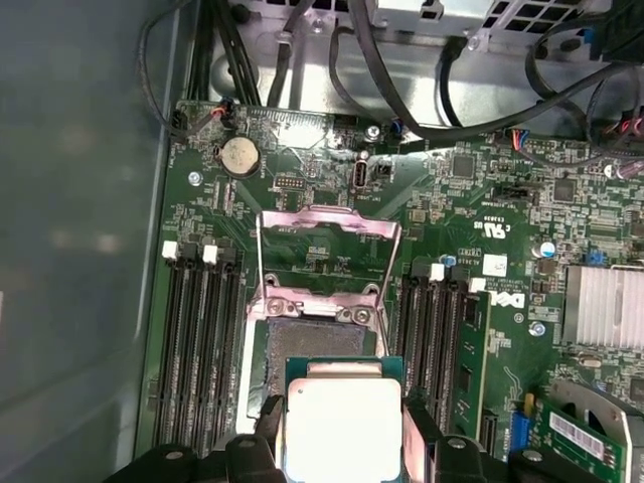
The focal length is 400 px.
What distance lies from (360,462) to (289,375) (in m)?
0.042

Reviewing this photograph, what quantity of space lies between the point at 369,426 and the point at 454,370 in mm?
85

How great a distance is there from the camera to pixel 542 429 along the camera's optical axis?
0.636ft

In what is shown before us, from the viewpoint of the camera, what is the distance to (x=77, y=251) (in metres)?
0.148

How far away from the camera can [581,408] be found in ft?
0.570

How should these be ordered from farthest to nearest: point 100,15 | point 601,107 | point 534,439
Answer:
point 601,107, point 534,439, point 100,15

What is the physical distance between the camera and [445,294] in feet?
0.699

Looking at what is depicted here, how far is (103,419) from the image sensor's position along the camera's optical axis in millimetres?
183

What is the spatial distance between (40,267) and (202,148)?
0.372 ft

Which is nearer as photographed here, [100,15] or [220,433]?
[100,15]

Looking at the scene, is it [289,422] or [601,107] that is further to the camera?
[601,107]

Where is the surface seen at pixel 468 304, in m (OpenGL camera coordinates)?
(0.077, -0.030, -0.206)

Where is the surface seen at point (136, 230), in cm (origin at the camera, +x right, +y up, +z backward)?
(-9.1, 0.8, -19.5)

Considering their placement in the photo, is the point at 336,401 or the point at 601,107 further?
the point at 601,107

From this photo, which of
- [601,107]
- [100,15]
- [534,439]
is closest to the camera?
[100,15]

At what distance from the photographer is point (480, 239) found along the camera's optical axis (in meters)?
0.220

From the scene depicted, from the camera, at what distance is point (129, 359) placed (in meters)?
0.200

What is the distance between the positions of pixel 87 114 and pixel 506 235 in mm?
208

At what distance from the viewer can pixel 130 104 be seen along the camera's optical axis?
175mm

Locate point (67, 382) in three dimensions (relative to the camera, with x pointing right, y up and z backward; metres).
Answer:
(-0.096, -0.052, -0.150)

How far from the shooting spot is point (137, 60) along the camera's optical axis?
177 mm

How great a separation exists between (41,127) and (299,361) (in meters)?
0.116

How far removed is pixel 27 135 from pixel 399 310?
6.97 inches
